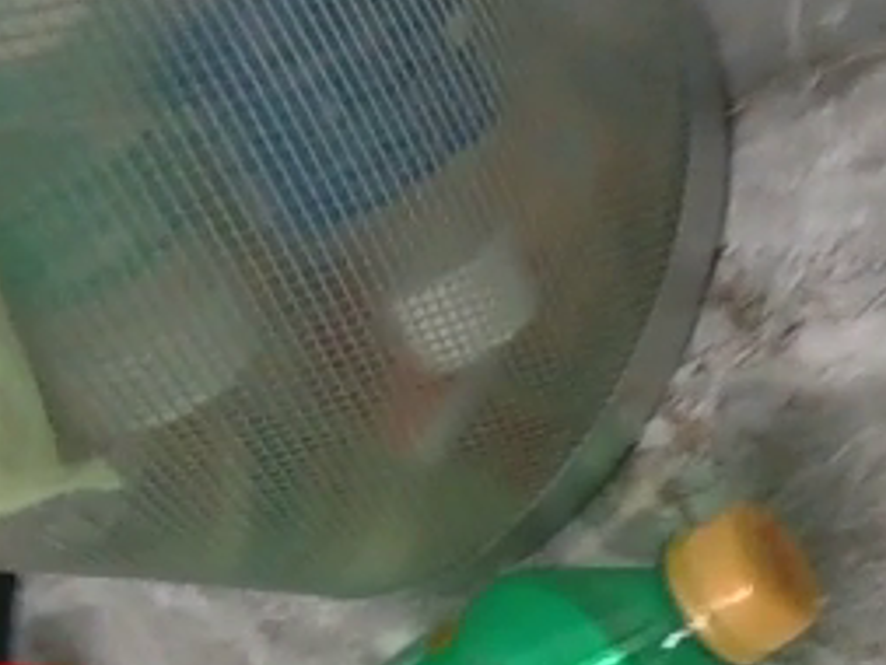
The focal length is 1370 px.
Which side of the photo is the orange cap @ (737, 572) not on, right or left? Answer: Left
To centre the orange cap @ (737, 572) in the photo, should the camera be panned left or right? Answer: Right
